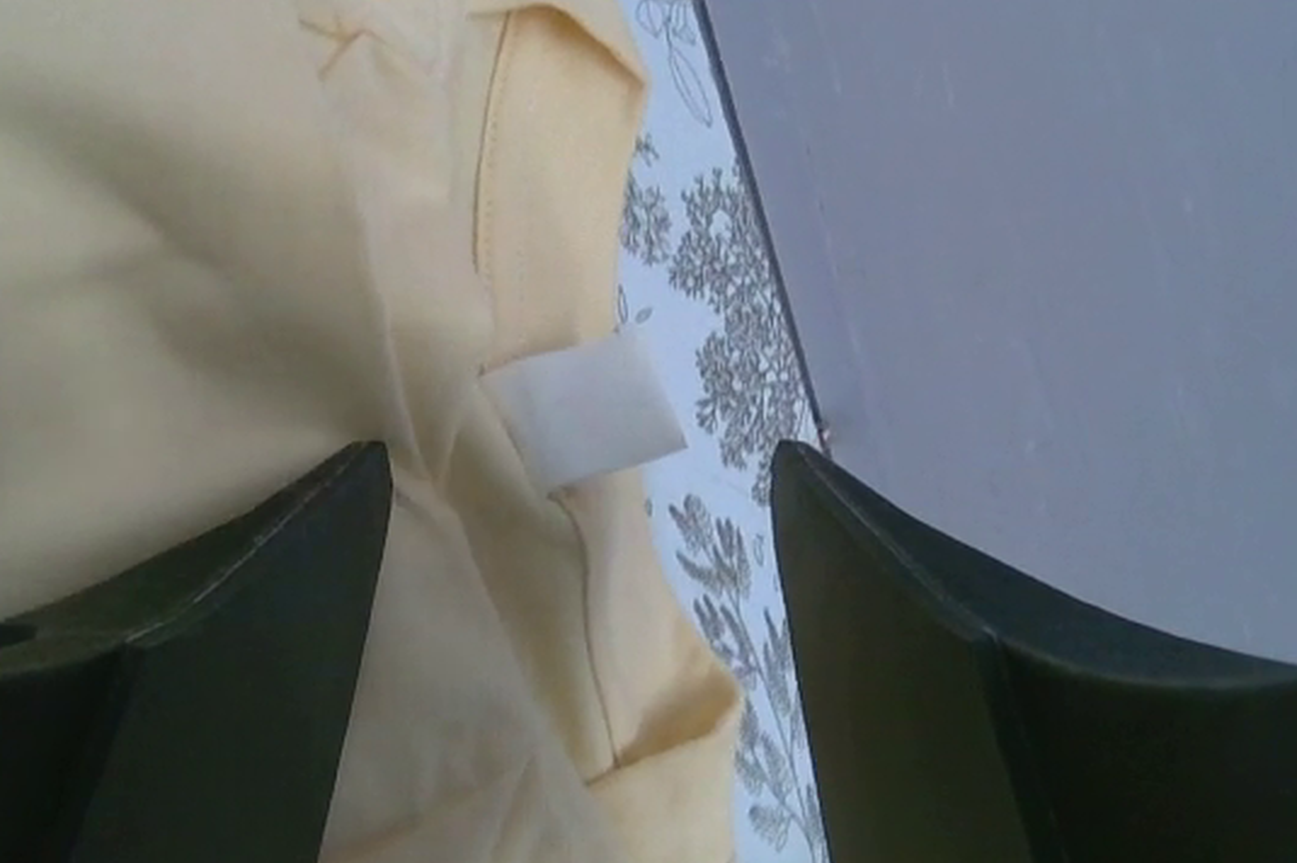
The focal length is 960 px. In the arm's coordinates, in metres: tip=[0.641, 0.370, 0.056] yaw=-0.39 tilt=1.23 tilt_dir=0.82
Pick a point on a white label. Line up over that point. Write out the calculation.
White label: pixel (587, 410)
Spot straight below the gripper: (491, 471)
Offset right in the picture ≈ 0.024 m
Offset up in the picture ≈ 0.013 m
Picture right, in the arm's axes = (cos(yaw), sin(yaw)) = (cos(-0.39), sin(-0.39)) = (0.925, -0.380)
Picture up, in the arm's axes = (-sin(yaw), cos(yaw)) = (0.380, 0.925)
Move = offset right * picture right + offset up * picture up = 0.024 * (0.925, -0.380) + 0.013 * (0.380, 0.925) = (0.027, 0.003) m
Goal = tip + move = (0.641, 0.370) + (0.027, 0.003) = (0.668, 0.373) m
Length of the move = sqrt(0.027^2 + 0.003^2) = 0.027 m
Lined up already (within 0.02 m)? 0.027 >= 0.02, so no
